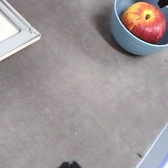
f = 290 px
(1) Teleop here, how wide is the apple near (x=143, y=21) so I can set the jaws?
Solution: 7.4 cm
(2) Find the distance between the apple near (x=143, y=21) and the grey table near (x=51, y=106).
Solution: 20.5 cm
(3) In this picture, how far from the camera is the grey table near (x=51, y=106)?
Solution: 41.2 cm
